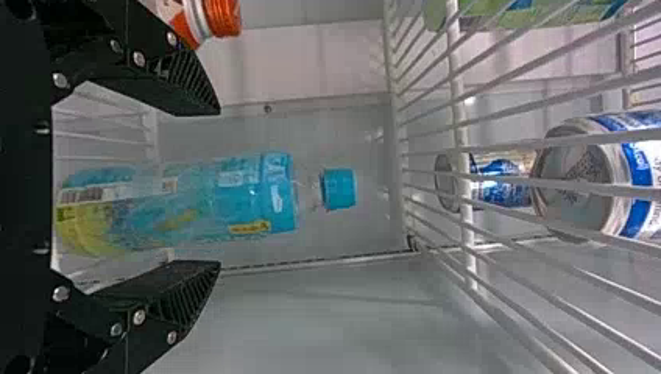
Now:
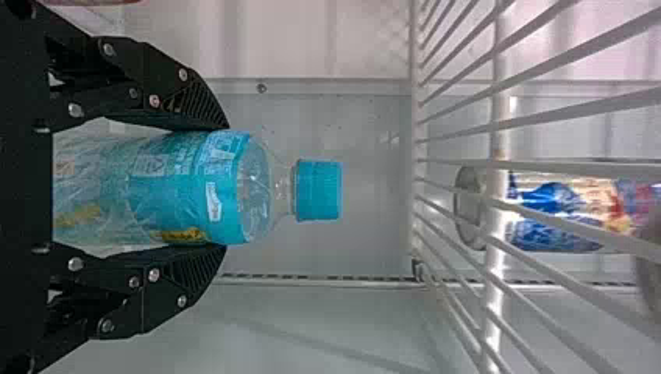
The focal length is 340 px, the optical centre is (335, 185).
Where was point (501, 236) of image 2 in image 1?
[469, 197]
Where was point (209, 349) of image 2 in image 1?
[268, 311]
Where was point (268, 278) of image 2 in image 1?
[292, 264]
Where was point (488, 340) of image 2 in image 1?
[469, 268]
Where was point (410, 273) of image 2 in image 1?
[407, 246]
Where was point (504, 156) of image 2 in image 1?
[464, 144]
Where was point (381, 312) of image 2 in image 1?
[388, 274]
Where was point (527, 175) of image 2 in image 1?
[482, 155]
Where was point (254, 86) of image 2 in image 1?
[262, 108]
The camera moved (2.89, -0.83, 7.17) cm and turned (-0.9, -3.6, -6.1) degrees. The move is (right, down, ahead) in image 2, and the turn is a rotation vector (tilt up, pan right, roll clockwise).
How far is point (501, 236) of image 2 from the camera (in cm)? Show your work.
In image 1: (469, 197)
Lens distortion: small
Without the rotation = (469, 197) rotated by (0.9, 3.6, 6.1) degrees = (492, 208)
Disparity in y = 208 − 236 = -28 px
Pixels from centre = 208 − 185 = 23 px
Depth = (focal length × move down − pixels from centre × move ahead) / disparity = (340 × (-0.83) − 23 × 7.17) / (-28) = (-282.2 − 164.91) / (-28) = -447.11 / (-28) = 16.0 cm
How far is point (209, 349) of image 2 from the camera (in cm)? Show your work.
In image 1: (268, 311)
Lens distortion: small
Without the rotation = (268, 311) rotated by (0.9, 3.6, 6.1) degrees = (278, 297)
Disparity in x = 278 − 209 = 69 px
Pixels from centre = 278 − 335 = -57 px
Depth = (focal length × move right − pixels from centre × move ahead) / disparity = (340 × 2.89 − (-57) × 7.17) / 69 = (982.6 − (-408.69)) / 69 = 1391.29 / 69 = 20.2 cm
